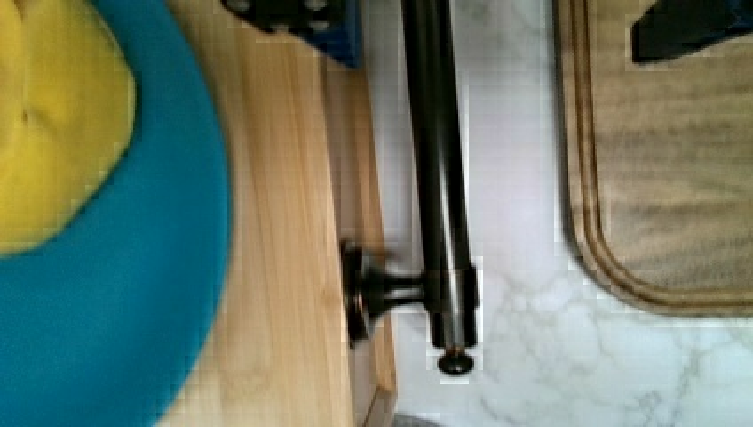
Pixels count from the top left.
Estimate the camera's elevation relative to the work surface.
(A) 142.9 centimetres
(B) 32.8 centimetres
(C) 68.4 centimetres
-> B
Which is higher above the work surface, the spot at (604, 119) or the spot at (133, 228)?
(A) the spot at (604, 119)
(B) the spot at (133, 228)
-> B
